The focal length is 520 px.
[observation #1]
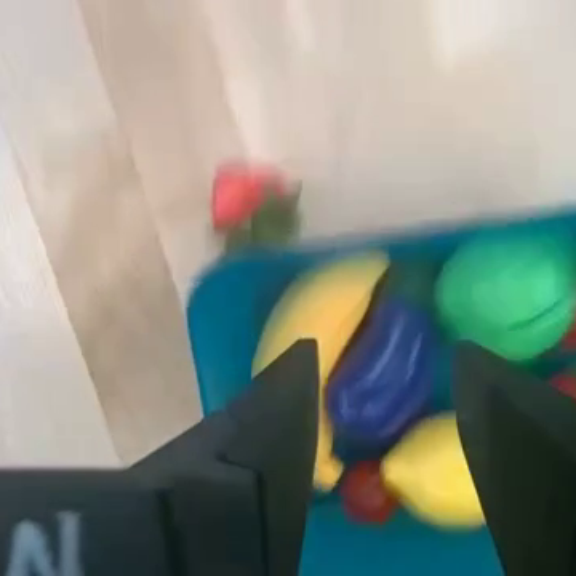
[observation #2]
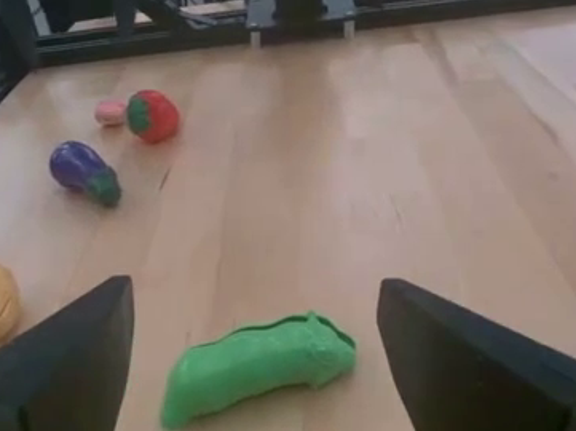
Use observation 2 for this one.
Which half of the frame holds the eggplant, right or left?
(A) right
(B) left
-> B
